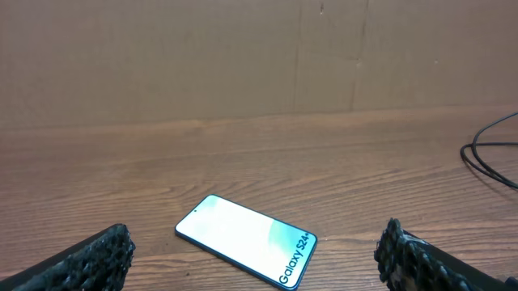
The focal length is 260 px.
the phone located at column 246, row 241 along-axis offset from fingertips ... 14.7 cm
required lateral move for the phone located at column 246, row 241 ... Left
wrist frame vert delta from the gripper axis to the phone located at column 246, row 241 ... Down 15.4 cm
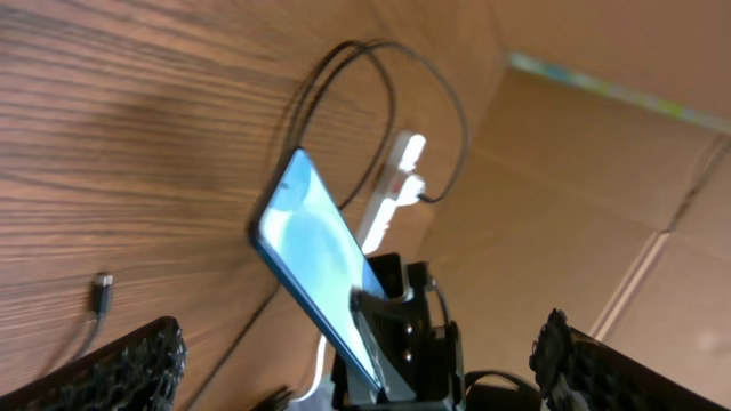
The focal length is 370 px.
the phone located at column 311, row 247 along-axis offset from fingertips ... 10.1 cm
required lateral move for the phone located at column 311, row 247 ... Left
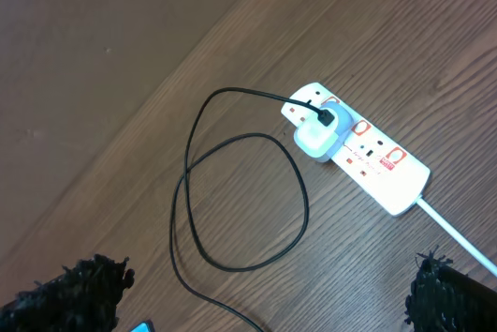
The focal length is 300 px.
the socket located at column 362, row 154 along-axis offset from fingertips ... 26.2 cm
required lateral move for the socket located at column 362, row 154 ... Right
